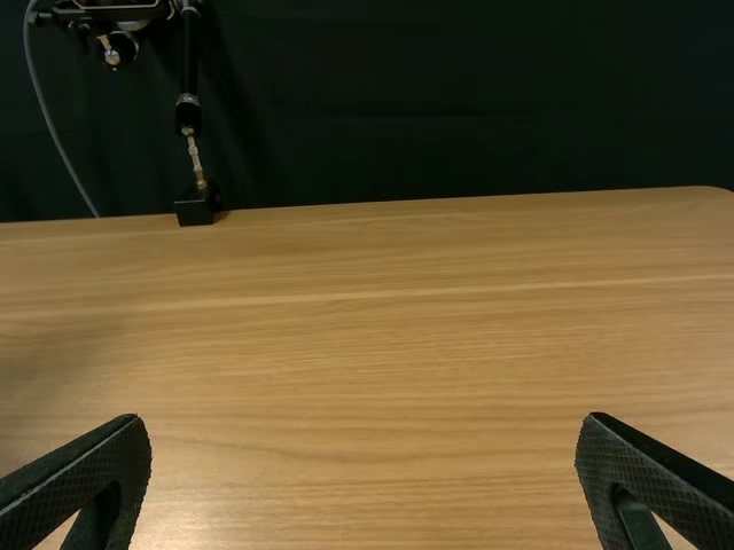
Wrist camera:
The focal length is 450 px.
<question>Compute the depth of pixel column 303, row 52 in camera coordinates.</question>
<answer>It's 24.1 in away.</answer>
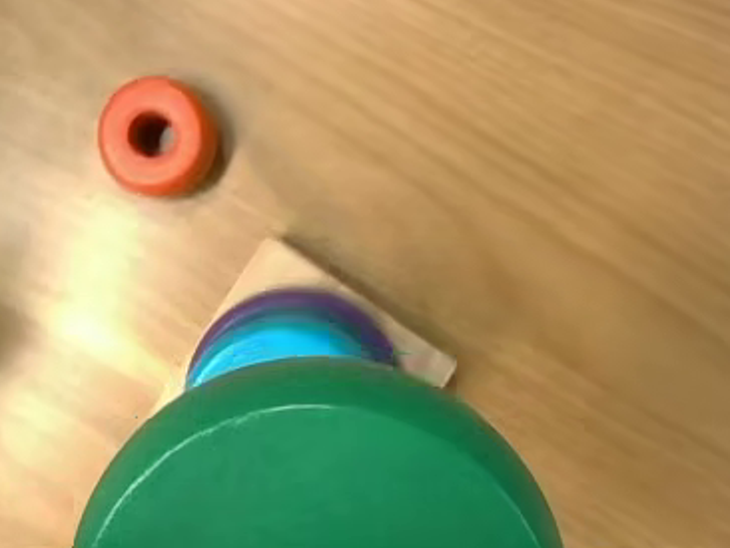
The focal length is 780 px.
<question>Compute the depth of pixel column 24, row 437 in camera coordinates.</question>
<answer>It's 11.9 in away.</answer>
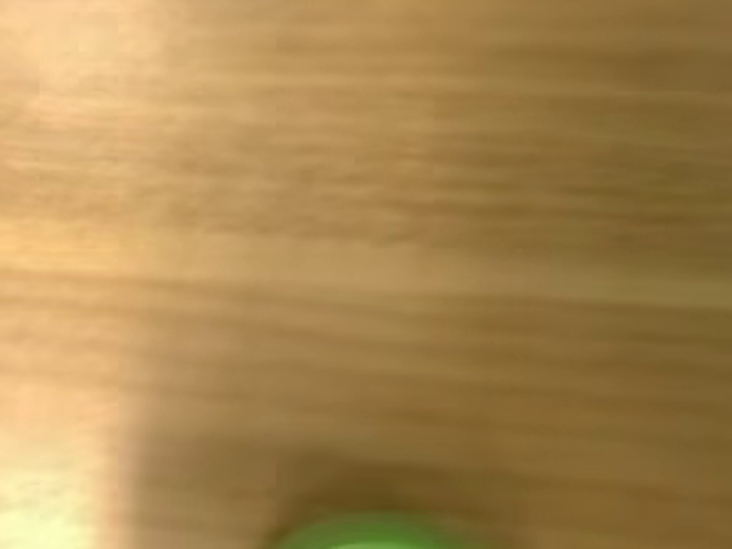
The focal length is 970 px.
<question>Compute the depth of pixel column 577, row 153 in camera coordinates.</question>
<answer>It's 7.4 in away.</answer>
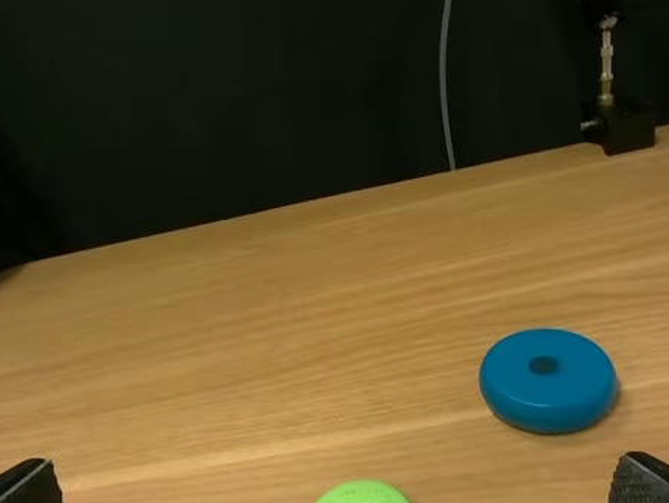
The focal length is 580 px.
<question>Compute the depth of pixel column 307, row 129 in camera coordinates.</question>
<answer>It's 27.1 in away.</answer>
